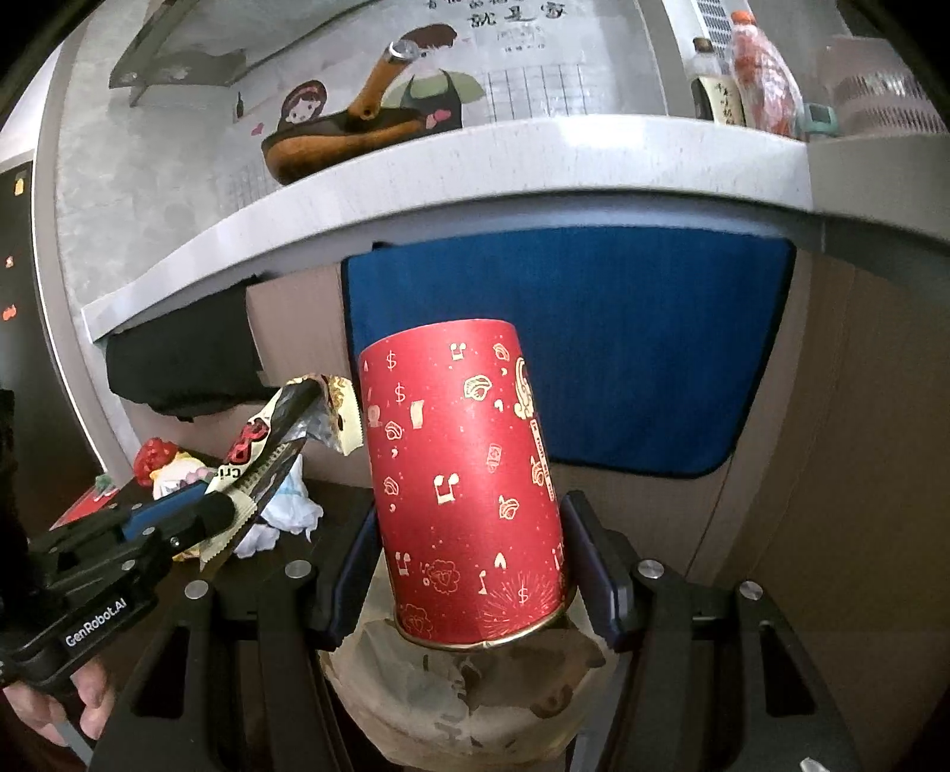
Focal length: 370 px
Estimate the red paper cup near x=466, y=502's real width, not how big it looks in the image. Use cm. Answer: 4.6 cm.
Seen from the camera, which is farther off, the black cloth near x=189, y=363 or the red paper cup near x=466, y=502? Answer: The black cloth.
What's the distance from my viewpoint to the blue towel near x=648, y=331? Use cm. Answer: 24.6 cm.
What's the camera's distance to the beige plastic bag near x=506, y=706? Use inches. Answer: 6.8 in.
